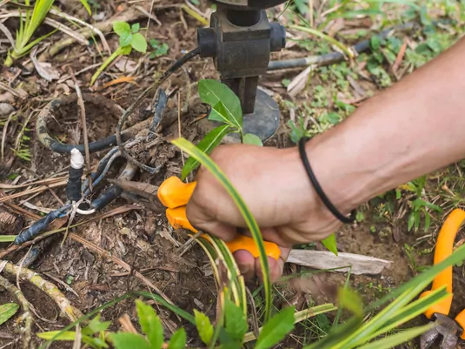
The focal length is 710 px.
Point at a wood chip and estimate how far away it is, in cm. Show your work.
Pixel: (338, 261)
Edge pixels: (288, 257), (388, 266)
Size in pixels = √((388 − 288)² + (266 − 257)²) = 100 px
Actual size ≈ 7.8 cm
Depth = focal length × actual size / size in pixels = 710 × 7.8 / 100 = 55.4 cm
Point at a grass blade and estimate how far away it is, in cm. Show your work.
Pixel: (242, 210)
Edge pixels: (184, 138), (269, 316)
Size in pixels = √((269 − 184)² + (316 − 138)²) = 197 px
Actual size ≈ 11.6 cm
Depth = focal length × actual size / size in pixels = 710 × 11.6 / 197 = 41.8 cm
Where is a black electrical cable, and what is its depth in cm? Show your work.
Pixel: (335, 54)
Edge pixels: (269, 70), (416, 26)
Size in pixels = √((416 − 269)² + (70 − 26)²) = 153 px
Actual size ≈ 14.6 cm
Depth = focal length × actual size / size in pixels = 710 × 14.6 / 153 = 67.8 cm
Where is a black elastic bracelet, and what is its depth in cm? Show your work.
Pixel: (318, 185)
Edge pixels: (297, 143), (342, 222)
Size in pixels = √((342 − 297)² + (222 − 143)²) = 91 px
Actual size ≈ 5.7 cm
Depth = focal length × actual size / size in pixels = 710 × 5.7 / 91 = 44.5 cm
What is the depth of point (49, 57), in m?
0.651
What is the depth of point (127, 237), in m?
0.551
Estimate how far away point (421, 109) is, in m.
0.434
